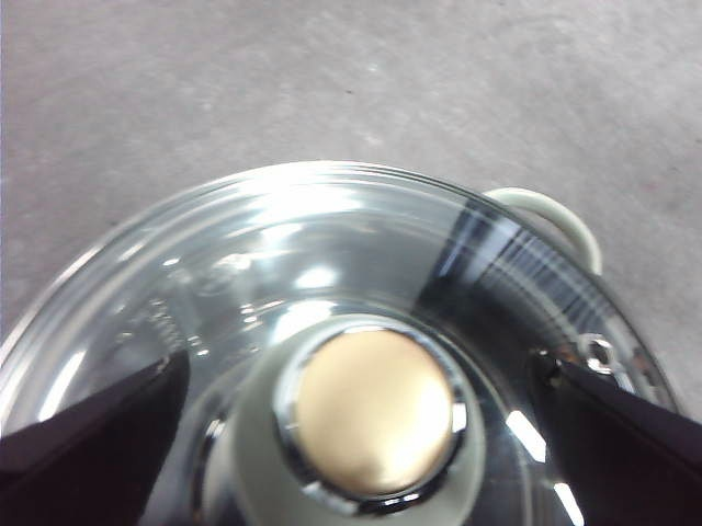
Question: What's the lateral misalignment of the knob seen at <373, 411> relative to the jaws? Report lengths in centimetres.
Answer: From here, 0.4 cm right.

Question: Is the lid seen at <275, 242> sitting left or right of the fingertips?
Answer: Left.

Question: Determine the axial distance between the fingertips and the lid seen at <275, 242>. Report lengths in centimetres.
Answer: 9.8 cm.

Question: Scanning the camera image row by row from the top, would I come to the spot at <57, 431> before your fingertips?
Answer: No.

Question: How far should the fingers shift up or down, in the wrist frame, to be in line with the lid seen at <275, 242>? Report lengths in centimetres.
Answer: Go 0.2 cm up.

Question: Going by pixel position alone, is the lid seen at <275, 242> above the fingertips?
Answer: Yes.

